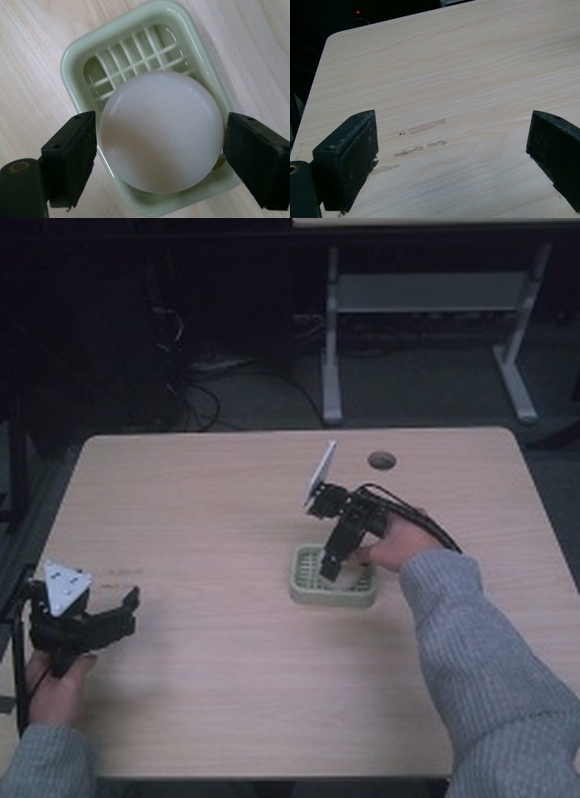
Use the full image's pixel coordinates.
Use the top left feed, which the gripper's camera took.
Between the white round soap at <160, 131> and the green slatted dish at <80, 54>, what's the distance? -> That's roughly 68 mm.
How far apart are pixel <260, 74> and pixel <158, 167> in real space, point to point? -> 104 mm
Find the distance between pixel <84, 161> and the camera. -> It's about 81 mm away.
How far is the green slatted dish at <80, 54> from where the picture was taken? -> Approximately 112 mm.
Which lies at the greater depth: pixel <123, 63> or the white round soap at <160, 131>? -> pixel <123, 63>
How far is pixel <175, 64> from me, looking through this camera? -> Somewhere near 127 mm.
please estimate depth for pixel <10, 113> -> Depth: 157 mm.
